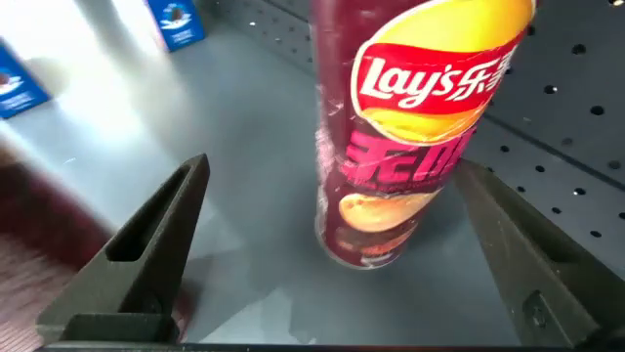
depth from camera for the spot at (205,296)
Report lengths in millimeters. roughly 228 millimeters
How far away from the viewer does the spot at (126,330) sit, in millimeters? roughly 61 millimeters
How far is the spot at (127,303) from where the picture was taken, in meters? roughly 0.07 meters
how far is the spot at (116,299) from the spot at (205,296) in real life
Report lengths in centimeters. roughly 18 centimeters
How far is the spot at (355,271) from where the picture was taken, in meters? roughly 0.23 meters
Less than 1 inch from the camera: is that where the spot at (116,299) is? no
